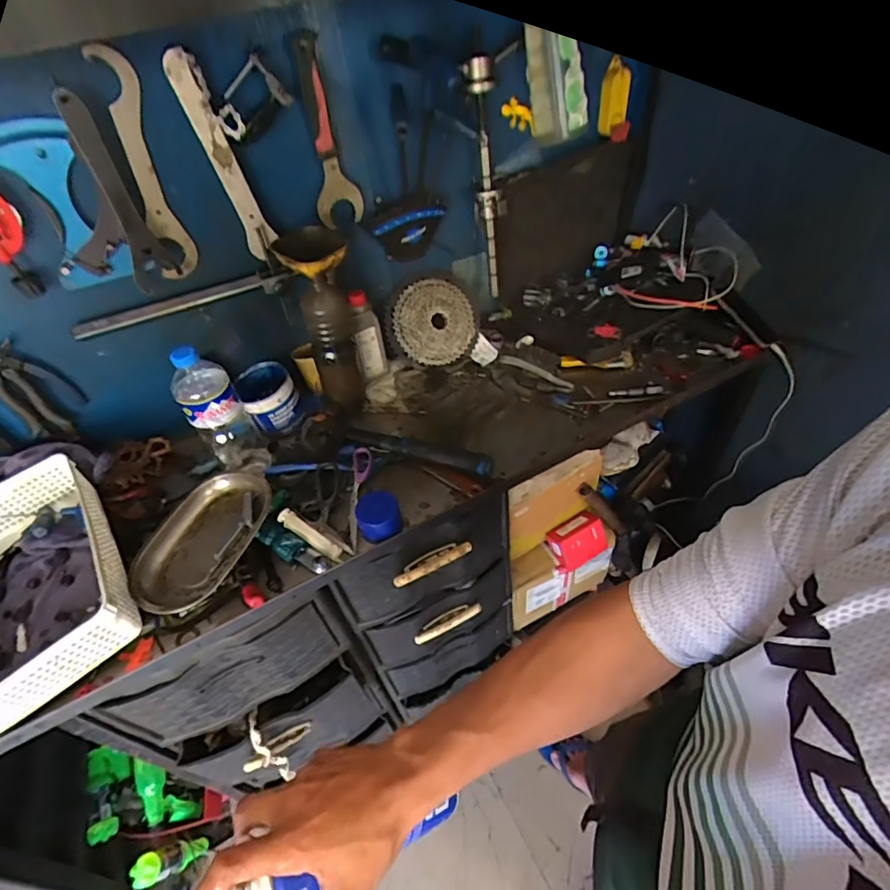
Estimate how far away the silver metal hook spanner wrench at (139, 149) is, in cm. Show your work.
Edges: (102, 43), (187, 276)
Physical size across the view ~ 33.3 cm
Size in the image = sqrt((187 - 102)**2 + (276 - 43)**2) = 248 px
Focal length ~ 500 px
Depth = focal length * physical size / size in the image = 500 * 33.3 / 248 = 67.1 cm
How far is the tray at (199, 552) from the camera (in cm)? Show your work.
Edges: (261, 474), (146, 612)
Physical size across the view ~ 25.9 cm
Size in the image = sqrt((261 - 146)**2 + (612 - 474)**2) = 180 px
Depth = focal length * physical size / size in the image = 500 * 25.9 / 180 = 71.9 cm
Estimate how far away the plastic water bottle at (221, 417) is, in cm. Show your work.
Edges: (183, 345), (258, 472)
Physical size across the view ~ 22.6 cm
Size in the image = sqrt((258 - 183)**2 + (472 - 345)**2) = 147 px
Depth = focal length * physical size / size in the image = 500 * 22.6 / 147 = 76.9 cm
